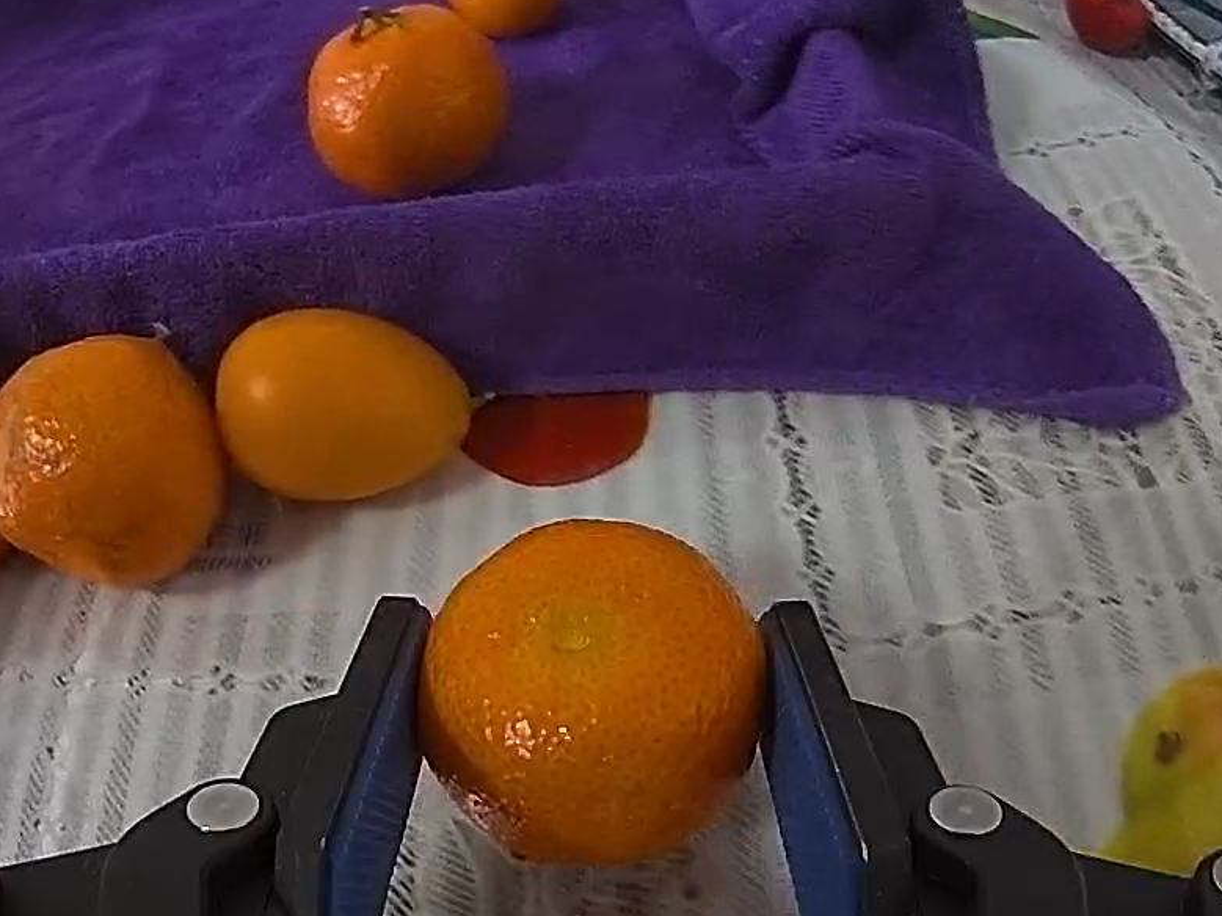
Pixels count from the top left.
To push the purple towel at (138,115) off the nearer of the photo's left and right edges, which side of it do I poke, right or left?
=> right
To set a sponge in the same half of the image as the part of the purple towel at (138,115), should the robot put it in the left or right half?
=> left
